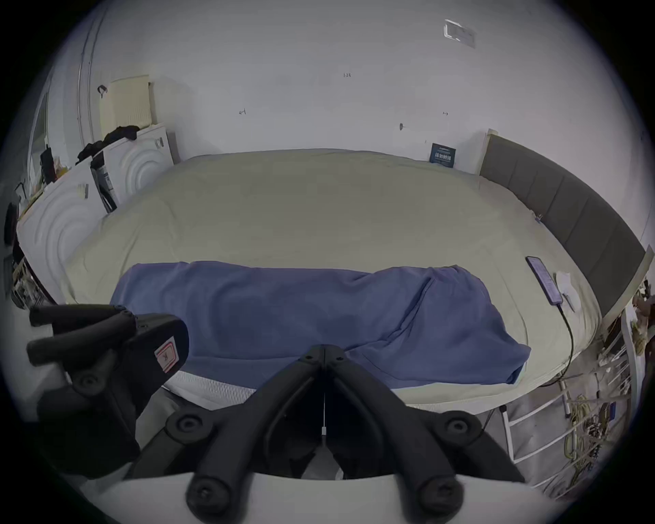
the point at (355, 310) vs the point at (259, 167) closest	point at (355, 310)
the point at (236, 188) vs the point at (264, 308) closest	point at (264, 308)
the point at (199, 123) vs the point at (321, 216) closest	point at (321, 216)
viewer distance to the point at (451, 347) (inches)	7.2
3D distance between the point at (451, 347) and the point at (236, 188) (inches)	25.2
